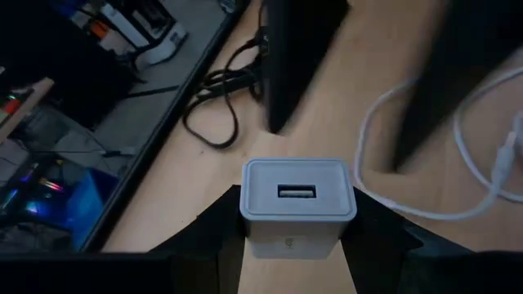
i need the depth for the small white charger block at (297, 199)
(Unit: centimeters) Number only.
8.4
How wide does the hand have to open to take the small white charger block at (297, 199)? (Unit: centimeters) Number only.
3.5
